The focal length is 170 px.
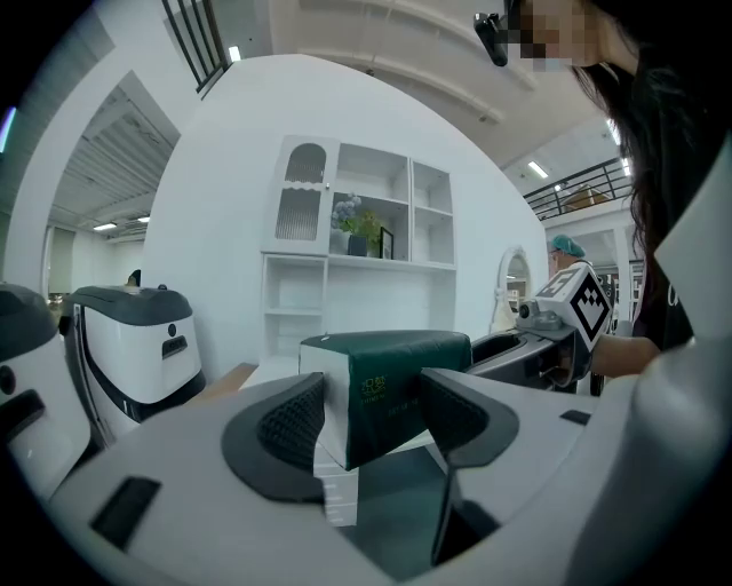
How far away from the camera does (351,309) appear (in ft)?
3.367

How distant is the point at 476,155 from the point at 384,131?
0.989m

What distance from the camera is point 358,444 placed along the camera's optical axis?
0.093m

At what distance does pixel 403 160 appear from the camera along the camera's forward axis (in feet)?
2.858

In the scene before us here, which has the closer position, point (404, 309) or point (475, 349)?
point (475, 349)

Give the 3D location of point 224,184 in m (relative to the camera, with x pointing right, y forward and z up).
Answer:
(-0.944, 0.840, 0.703)

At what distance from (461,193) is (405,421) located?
1605mm

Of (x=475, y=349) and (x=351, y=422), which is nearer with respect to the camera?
(x=351, y=422)

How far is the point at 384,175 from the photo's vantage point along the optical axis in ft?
3.343

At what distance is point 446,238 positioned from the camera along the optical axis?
0.945 meters

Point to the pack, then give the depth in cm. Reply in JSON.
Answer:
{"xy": [382, 382], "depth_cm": 10.1}

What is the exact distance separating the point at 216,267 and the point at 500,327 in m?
2.166

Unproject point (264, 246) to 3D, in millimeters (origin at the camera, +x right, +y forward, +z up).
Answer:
(-447, 674, 193)

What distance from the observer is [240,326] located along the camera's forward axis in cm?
87.5

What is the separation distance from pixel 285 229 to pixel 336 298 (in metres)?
0.476

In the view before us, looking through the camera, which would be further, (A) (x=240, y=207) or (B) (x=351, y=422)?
(A) (x=240, y=207)

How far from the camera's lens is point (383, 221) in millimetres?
1026

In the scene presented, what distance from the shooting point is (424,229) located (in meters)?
1.071
